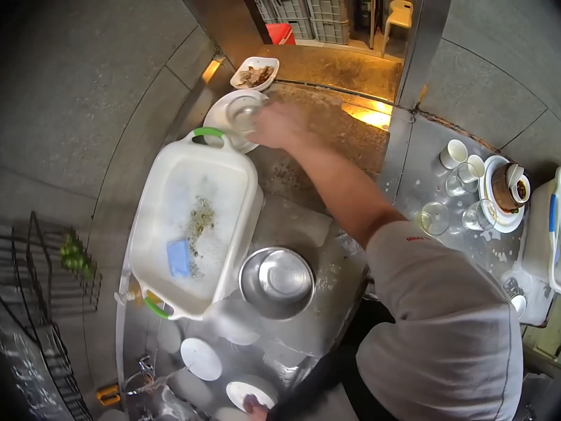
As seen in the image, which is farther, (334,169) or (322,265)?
(322,265)

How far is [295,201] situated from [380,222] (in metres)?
0.285

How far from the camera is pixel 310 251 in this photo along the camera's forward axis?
542mm

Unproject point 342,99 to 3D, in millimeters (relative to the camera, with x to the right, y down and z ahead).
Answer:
(187, -337, 577)

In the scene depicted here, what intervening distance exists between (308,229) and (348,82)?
479 millimetres

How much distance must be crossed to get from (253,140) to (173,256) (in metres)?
0.376

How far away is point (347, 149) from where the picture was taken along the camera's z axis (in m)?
0.545

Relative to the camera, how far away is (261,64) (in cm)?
62.8

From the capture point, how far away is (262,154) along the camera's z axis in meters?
0.622

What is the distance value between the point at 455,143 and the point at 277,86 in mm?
575

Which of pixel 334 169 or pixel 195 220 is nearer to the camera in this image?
pixel 334 169

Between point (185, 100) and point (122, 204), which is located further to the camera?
point (185, 100)

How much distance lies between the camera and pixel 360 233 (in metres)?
0.347

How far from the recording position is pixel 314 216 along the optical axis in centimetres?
56.2

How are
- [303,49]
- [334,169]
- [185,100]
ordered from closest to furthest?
[334,169] < [185,100] < [303,49]

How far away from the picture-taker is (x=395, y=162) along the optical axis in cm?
51.6

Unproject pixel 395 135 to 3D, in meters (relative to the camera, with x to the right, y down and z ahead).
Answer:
(0.323, -0.210, 0.521)

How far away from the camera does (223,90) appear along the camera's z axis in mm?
638

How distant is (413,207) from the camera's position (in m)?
0.488

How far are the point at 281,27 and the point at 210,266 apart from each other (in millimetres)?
1284

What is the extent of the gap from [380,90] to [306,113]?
0.250 metres

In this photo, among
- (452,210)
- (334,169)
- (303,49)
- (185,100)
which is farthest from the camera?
(303,49)

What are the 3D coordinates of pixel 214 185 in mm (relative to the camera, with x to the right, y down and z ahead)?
(-166, -62, 524)
